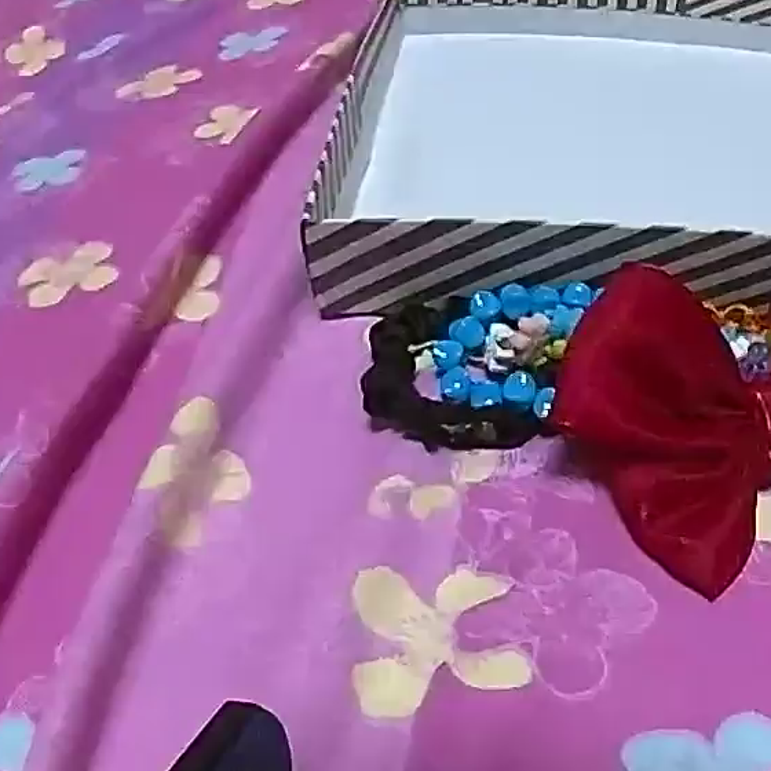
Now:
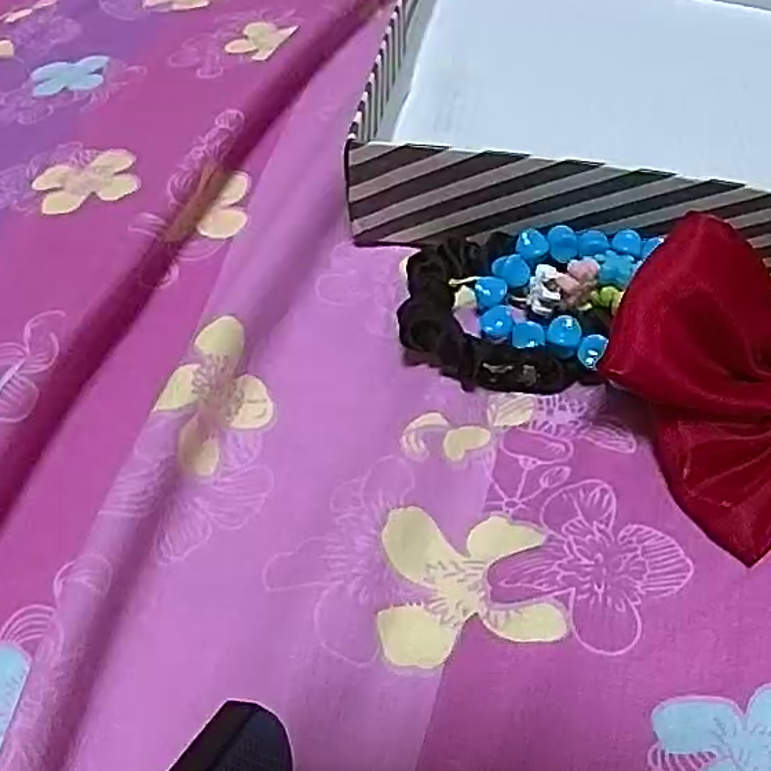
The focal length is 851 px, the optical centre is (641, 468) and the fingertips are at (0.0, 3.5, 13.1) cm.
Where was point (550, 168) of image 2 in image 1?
[495, 230]
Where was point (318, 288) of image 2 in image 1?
[288, 363]
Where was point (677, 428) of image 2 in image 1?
[631, 471]
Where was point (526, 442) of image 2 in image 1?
[490, 496]
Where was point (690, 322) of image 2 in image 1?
[632, 369]
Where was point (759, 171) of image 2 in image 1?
[698, 213]
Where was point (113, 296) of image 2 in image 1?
[97, 383]
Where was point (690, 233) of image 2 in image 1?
[627, 283]
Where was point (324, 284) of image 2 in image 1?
[293, 358]
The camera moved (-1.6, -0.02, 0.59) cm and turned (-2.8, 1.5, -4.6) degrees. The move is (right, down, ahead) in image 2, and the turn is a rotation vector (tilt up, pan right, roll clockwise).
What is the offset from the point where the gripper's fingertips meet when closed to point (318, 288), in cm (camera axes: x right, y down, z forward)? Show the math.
Match in image 1: (288, 363)
Lens distortion: noticeable, but triangulation still works here
With the camera's turn undone = (288, 363) rotated by (2.8, -1.5, 4.6) degrees = (270, 290)
Disparity in x = 270 − 318 = -48 px
Pixels from centre = 270 − 641 = -371 px
Depth = (focal length × move right − pixels from centre × move ahead) ÷ disparity = (851 × (-1.6) − (-371) × 0.59) ÷ (-48) = (-1361.6 − (-218.89)) ÷ (-48) = -1142.71 ÷ (-48) = 23.8 cm
Right of the camera ≈ -9.7 cm
Down from the camera ≈ -5.4 cm
Offset = (right, down, depth) − fingertips = (-9.7, -5.4, 23.8) − (0.0, 3.5, 13.1) = (-9.7, -8.9, 10.7) cm
Between the fingers? no
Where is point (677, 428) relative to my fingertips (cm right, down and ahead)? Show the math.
Match in image 1: (631, 471)
Lens distortion: small
With the camera's turn undone = (631, 471) rotated by (2.8, -1.5, 4.6) degrees = (610, 428)
Disparity in x = 610 − 677 = -67 px
Pixels from centre = 610 − 641 = -31 px
Depth = (focal length × move right − pixels from centre × move ahead) ÷ disparity = (851 × (-1.6) − (-31) × 0.59) ÷ (-67) = (-1361.6 − (-18.29)) ÷ (-67) = -1343.31 ÷ (-67) = 20.0 cm
Right of the camera = (x − centre x) × depth ÷ focal length = (677 − 641) × 20.0 ÷ 851 = 0.8 cm
Down from the camera = (y − centre y) × depth ÷ focal length = (428 − 468) × 20.0 ÷ 851 = -0.9 cm
Offset = (right, down, depth) − fingertips = (0.8, -0.9, 20.0) − (0.0, 3.5, 13.1) = (0.8, -4.4, 6.9) cm
Between the fingers? no
